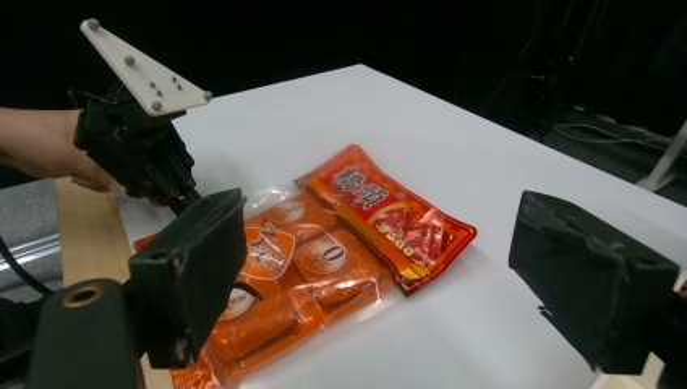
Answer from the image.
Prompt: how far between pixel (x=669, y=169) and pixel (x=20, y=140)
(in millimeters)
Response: 2074 mm

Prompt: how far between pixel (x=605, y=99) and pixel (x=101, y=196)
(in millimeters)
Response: 2351 mm

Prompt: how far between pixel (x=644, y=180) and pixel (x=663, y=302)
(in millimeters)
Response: 1834 mm

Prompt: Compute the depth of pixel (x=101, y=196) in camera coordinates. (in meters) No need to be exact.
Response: 0.41 m

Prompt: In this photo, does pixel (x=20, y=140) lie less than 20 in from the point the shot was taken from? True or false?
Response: true

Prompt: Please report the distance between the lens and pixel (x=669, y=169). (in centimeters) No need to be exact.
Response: 151 cm

